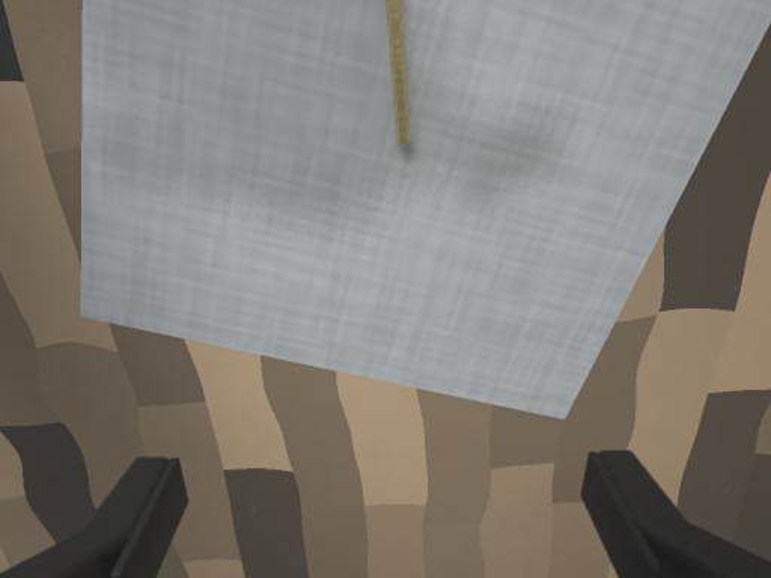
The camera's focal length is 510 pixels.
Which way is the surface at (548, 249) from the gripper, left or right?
To reach the surface at (548, 249), the hand has to go right.

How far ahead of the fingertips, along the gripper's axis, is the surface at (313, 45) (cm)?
The along-axis distance from the fingertips to the surface at (313, 45) works out to 11.7 cm.

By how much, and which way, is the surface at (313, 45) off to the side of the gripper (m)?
Measured sideways from the fingers, the position of the surface at (313, 45) is 0.023 m to the left.

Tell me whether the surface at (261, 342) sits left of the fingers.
yes

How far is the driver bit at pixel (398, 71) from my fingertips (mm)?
The gap from the gripper tips to the driver bit at pixel (398, 71) is around 133 mm.

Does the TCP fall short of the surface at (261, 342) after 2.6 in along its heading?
yes

